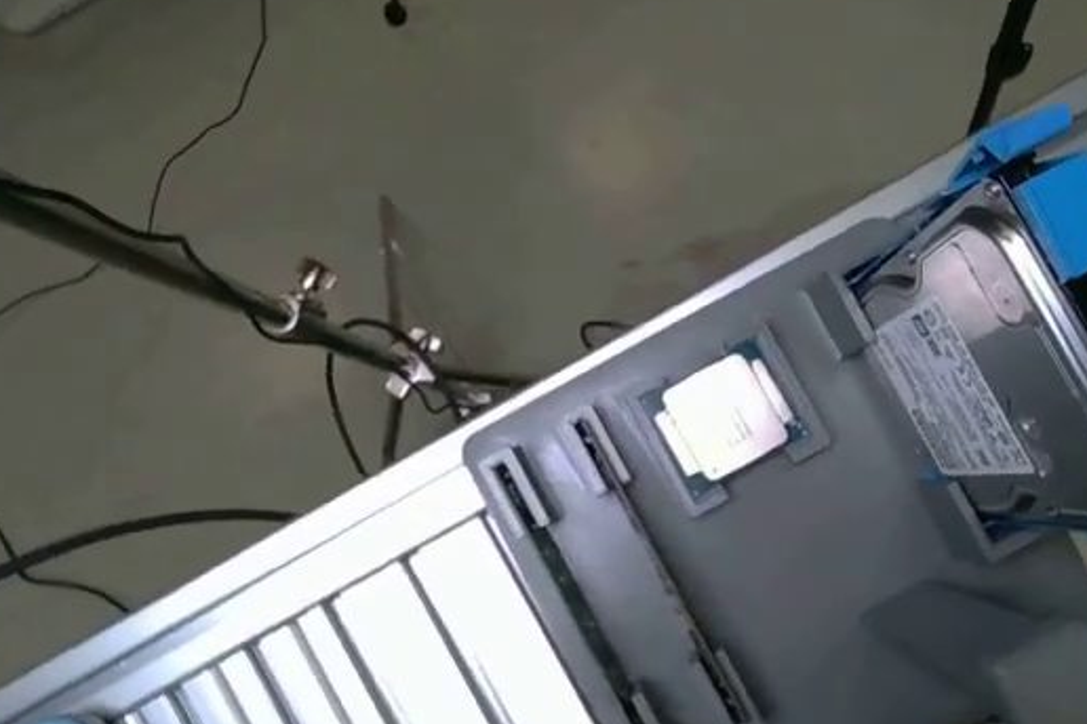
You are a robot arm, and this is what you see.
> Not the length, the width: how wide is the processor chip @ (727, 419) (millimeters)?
about 51 millimeters
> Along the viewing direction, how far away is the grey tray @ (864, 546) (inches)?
about 13.6 inches
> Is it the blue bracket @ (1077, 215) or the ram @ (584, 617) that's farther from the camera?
the ram
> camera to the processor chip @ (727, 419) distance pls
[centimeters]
about 33.5 centimeters
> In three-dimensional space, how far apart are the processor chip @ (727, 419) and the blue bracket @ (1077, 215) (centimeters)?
about 16.0 centimeters
